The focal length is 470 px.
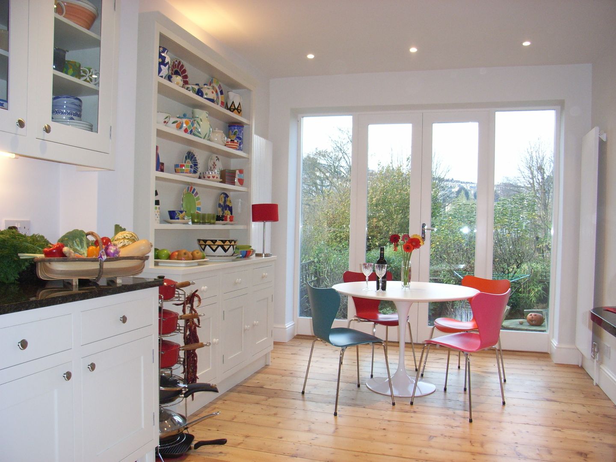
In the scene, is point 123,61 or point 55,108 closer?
point 55,108

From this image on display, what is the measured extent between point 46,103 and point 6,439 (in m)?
1.38

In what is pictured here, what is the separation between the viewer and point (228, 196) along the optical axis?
4117 mm

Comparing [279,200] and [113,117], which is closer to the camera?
[113,117]

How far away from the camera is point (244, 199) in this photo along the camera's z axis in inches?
164

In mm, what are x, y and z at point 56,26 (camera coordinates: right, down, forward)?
(-1137, -926, 2135)

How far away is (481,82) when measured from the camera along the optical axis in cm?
461

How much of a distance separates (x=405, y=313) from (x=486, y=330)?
0.59m

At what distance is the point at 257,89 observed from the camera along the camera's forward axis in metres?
4.85

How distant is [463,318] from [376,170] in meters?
1.80

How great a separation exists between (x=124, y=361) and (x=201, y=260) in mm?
1183

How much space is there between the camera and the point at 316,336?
3.36 m

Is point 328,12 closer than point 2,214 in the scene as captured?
No

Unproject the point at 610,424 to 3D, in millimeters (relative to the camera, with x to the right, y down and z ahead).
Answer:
(1913, 1225, 2988)

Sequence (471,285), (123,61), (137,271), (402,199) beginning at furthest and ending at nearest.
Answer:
(402,199), (471,285), (123,61), (137,271)

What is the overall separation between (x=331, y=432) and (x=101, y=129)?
6.99 feet

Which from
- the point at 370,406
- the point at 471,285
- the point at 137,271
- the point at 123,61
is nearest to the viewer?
the point at 137,271

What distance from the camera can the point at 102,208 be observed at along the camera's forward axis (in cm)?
258

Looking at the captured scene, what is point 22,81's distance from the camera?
197cm

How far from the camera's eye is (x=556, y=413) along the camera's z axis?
10.3 feet

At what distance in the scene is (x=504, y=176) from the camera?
190 inches

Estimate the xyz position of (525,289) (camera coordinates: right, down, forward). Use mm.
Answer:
(2204, 595, 4773)

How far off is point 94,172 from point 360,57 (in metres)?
2.78
